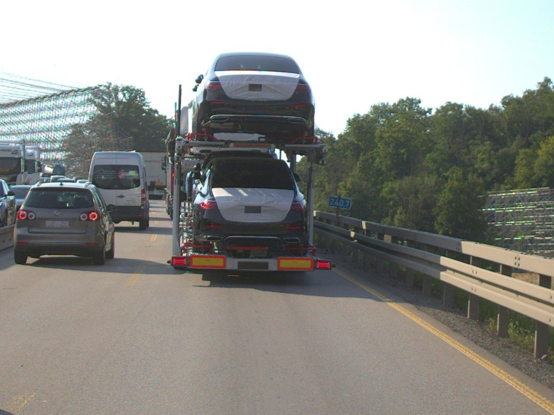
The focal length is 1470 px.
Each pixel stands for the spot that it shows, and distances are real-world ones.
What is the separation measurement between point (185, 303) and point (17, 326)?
151 inches

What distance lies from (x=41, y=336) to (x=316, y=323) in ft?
11.0

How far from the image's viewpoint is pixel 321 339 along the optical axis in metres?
14.7

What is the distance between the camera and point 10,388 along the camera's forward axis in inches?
428

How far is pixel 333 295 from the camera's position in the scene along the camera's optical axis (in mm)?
21201

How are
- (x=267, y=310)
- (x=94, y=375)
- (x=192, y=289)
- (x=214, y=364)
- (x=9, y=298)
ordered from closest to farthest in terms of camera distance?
1. (x=94, y=375)
2. (x=214, y=364)
3. (x=267, y=310)
4. (x=9, y=298)
5. (x=192, y=289)

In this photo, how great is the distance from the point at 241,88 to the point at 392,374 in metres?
11.0

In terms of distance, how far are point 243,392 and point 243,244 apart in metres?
13.2

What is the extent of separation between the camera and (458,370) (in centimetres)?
1240

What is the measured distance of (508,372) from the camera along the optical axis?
485 inches

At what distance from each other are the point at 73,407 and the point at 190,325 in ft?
19.8

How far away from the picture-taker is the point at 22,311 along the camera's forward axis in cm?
1723

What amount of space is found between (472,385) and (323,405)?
1.69m

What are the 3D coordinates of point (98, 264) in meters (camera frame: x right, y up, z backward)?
(-3.31, -1.06, -27.12)

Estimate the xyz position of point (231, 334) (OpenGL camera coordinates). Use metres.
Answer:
(-0.47, -1.30, -15.06)

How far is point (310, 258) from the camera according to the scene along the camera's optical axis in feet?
74.5

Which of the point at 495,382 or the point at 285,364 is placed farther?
the point at 285,364

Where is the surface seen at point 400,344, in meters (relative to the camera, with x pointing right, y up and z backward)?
(1.22, -1.34, -14.46)

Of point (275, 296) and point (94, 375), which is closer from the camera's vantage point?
point (94, 375)

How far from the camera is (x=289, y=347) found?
45.6 ft

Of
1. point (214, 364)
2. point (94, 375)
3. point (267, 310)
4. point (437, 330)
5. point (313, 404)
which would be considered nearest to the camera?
point (313, 404)

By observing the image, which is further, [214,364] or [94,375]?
[214,364]

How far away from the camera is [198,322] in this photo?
16.5 metres
